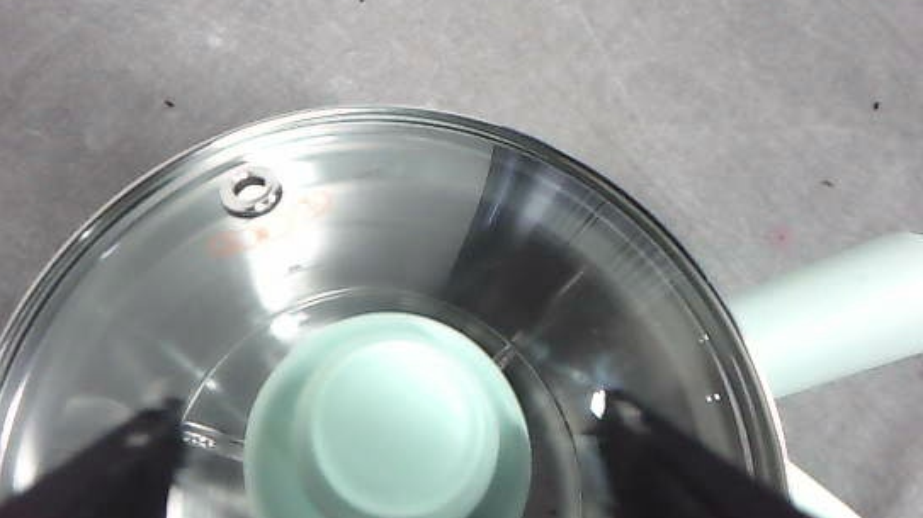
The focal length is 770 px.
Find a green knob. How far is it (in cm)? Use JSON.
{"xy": [390, 461], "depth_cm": 11.2}
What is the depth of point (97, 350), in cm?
16.4
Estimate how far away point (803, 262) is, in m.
0.33
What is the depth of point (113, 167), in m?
0.33
